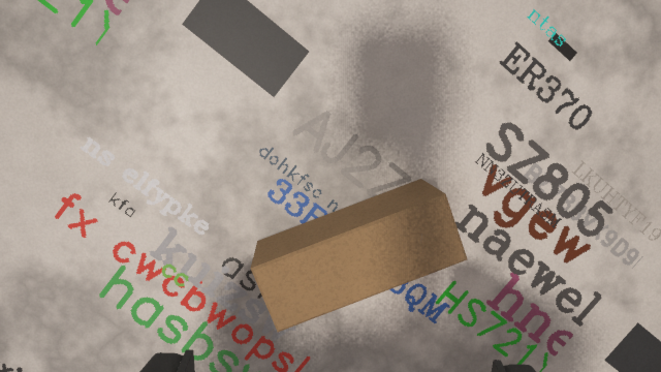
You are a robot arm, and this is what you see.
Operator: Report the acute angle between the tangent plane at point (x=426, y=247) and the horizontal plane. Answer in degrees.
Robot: 0
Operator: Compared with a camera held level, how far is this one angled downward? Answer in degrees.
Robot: 79
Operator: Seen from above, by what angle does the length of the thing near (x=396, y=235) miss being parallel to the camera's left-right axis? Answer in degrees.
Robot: 20
